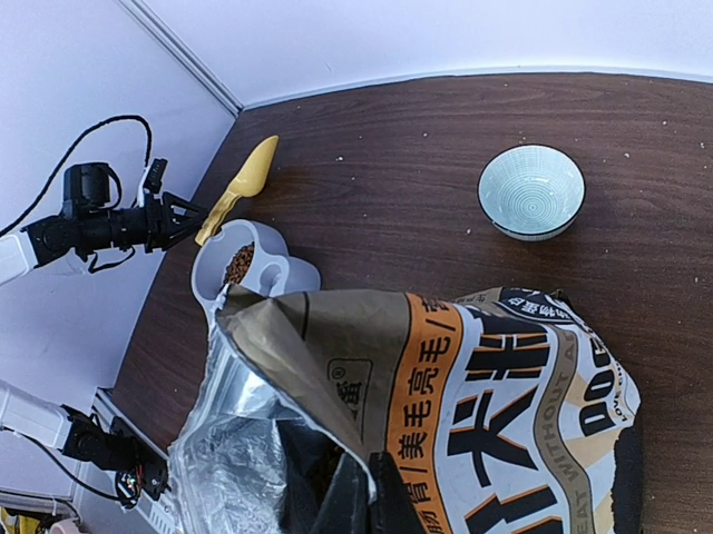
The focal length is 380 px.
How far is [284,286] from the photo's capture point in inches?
17.49

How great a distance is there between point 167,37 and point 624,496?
3.412 feet

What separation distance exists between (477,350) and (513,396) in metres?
0.03

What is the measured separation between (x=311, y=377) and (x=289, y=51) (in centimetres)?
71.4

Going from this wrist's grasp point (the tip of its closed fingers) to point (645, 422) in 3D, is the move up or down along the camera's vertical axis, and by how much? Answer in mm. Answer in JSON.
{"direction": "down", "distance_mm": 89}

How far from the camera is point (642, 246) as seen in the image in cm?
32.1

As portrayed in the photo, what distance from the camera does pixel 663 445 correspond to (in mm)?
237

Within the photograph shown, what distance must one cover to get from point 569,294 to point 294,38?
0.62m

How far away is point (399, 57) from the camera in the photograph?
584mm

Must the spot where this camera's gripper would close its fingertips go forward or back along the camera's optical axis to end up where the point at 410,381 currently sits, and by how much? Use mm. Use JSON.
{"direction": "forward", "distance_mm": 40}

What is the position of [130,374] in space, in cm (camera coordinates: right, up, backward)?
(-43.4, -20.7, -59.8)

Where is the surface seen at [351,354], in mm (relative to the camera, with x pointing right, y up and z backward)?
(-4, -30, -123)

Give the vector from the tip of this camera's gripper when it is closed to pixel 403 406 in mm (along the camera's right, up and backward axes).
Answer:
(13, 3, -37)

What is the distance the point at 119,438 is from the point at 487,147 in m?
0.70

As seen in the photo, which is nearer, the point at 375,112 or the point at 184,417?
the point at 184,417

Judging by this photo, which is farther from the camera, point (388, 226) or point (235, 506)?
point (388, 226)

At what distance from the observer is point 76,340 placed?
59.0cm

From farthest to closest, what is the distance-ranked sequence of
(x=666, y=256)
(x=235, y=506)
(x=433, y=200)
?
1. (x=433, y=200)
2. (x=666, y=256)
3. (x=235, y=506)

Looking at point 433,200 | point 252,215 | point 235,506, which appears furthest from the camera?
point 252,215

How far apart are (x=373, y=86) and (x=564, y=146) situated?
361mm

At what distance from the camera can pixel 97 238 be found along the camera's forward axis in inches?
17.05

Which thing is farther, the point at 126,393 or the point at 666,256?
the point at 126,393

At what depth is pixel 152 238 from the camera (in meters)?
0.49

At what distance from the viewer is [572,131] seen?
41.4cm

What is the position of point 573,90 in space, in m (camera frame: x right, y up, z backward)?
(0.297, 0.245, -0.438)

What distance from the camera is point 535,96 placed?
463mm

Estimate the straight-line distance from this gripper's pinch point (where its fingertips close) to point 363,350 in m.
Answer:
0.04
